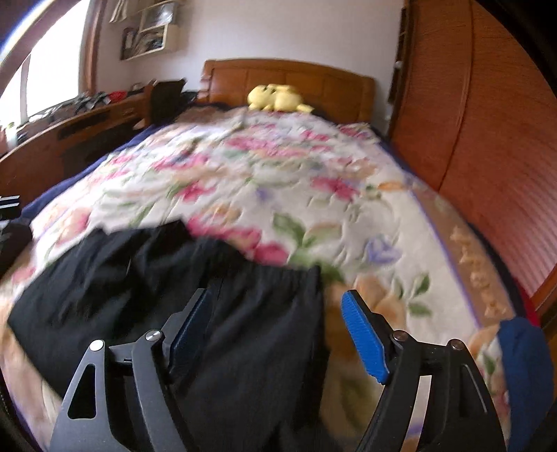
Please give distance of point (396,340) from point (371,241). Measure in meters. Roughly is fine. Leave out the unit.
0.44
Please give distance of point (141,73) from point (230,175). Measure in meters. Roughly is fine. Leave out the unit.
1.94
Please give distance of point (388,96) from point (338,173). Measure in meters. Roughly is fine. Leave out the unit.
1.35
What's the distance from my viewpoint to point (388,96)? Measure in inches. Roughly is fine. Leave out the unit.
55
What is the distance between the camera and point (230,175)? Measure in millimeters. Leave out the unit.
654
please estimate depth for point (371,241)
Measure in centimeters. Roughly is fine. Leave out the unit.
48
